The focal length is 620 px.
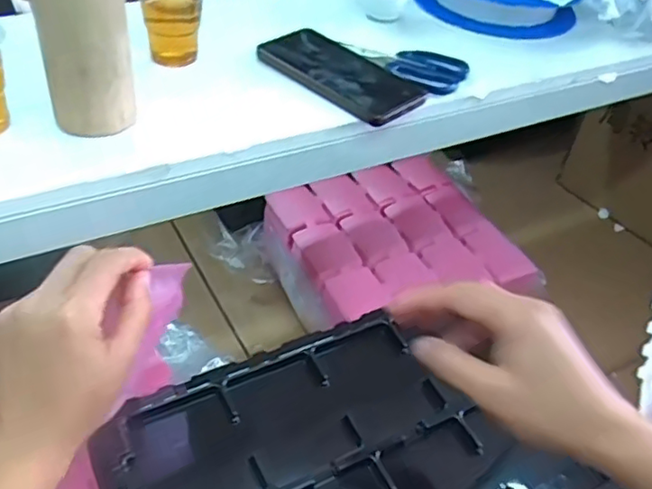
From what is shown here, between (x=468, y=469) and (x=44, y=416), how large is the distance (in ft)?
1.527

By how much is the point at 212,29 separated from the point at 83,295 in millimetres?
364

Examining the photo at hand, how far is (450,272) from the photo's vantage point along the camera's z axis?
89.8 cm

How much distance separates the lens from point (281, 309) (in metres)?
0.974

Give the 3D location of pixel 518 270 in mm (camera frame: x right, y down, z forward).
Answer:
(279, 37, 908)

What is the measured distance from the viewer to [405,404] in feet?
1.681

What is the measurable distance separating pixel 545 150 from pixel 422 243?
0.453 metres

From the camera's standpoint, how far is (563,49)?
2.529 ft

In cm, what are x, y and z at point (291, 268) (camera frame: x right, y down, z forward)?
(-5.0, 3.5, 90.4)

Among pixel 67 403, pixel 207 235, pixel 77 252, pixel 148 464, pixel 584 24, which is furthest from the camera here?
pixel 207 235

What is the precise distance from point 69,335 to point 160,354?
526 mm

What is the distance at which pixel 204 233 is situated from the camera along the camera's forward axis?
3.530 feet

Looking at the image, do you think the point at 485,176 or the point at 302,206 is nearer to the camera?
the point at 302,206

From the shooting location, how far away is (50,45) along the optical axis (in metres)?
0.440

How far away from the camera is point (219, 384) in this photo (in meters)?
0.496

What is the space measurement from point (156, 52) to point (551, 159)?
87.4cm

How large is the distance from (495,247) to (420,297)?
0.562 metres

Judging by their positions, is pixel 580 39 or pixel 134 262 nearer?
pixel 134 262

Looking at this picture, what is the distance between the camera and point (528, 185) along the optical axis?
1267 mm

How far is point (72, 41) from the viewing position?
43.8cm

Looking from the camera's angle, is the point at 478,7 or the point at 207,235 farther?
the point at 207,235

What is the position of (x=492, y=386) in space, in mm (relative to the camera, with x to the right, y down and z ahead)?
(96, 82, 363)

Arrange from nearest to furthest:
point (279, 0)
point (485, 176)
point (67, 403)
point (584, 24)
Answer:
point (67, 403) < point (279, 0) < point (584, 24) < point (485, 176)
